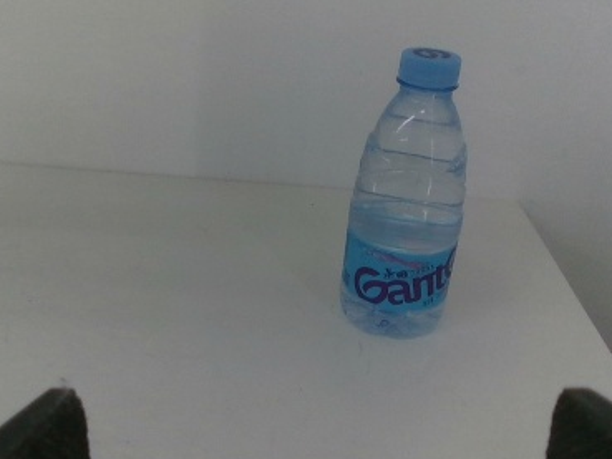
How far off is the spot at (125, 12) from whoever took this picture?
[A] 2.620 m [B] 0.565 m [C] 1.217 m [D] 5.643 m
[B] 0.565 m

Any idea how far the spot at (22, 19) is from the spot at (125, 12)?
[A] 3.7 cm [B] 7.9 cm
[B] 7.9 cm

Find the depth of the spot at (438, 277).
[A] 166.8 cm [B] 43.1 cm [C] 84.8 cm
[B] 43.1 cm

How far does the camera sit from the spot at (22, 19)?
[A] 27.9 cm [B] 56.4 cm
[B] 56.4 cm

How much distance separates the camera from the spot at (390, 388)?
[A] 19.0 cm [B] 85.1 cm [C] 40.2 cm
[C] 40.2 cm

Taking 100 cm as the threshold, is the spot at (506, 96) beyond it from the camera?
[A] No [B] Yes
[A] No

